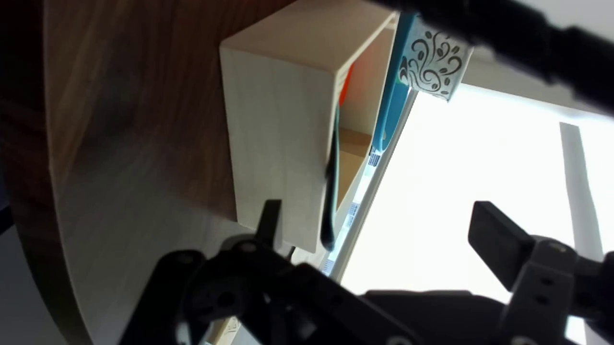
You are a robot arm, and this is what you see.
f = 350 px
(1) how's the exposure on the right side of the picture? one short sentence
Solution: the right side is badly overexposed and mostly blown out to white.
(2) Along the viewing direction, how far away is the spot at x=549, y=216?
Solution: 129.6 centimetres from the camera.
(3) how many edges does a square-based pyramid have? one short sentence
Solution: a square-based pyramid has eight edges.
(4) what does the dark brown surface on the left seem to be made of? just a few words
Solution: wood or wood-look laminate
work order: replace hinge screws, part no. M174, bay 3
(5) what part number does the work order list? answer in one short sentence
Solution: the part number listed is M174.
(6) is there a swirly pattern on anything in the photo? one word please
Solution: yes
